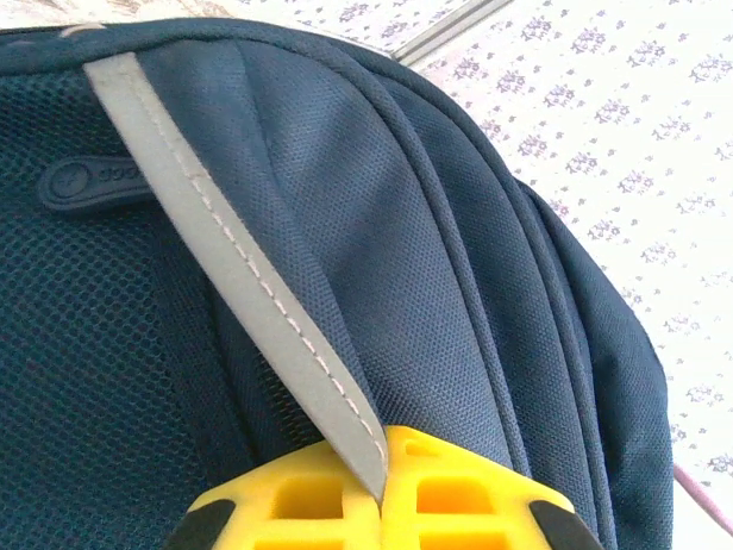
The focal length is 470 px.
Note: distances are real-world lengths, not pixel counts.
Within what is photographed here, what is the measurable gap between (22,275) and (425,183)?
87 mm

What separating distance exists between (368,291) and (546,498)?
0.166ft

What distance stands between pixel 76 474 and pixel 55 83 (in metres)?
0.074

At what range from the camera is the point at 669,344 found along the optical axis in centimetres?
73.7

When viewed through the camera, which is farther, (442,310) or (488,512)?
(442,310)

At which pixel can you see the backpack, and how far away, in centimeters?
(465, 287), 11.0 centimeters

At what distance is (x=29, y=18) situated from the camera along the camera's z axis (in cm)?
37.0

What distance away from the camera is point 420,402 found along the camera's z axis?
94 mm

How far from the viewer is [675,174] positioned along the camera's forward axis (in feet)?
2.277

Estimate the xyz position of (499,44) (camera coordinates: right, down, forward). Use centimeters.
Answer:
(23.1, -40.1, 80.8)

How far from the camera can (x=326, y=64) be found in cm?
11.1

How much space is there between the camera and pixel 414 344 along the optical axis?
97mm

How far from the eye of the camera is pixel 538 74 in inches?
30.68

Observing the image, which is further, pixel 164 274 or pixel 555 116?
pixel 555 116

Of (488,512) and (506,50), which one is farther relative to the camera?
(506,50)

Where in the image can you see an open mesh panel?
(95, 349)

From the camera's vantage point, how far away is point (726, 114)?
25.58 inches

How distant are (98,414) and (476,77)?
878mm

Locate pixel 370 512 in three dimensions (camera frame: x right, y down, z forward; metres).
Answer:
(0.001, 0.032, 0.062)

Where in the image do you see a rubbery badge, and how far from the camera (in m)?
[88,180], 0.089 m
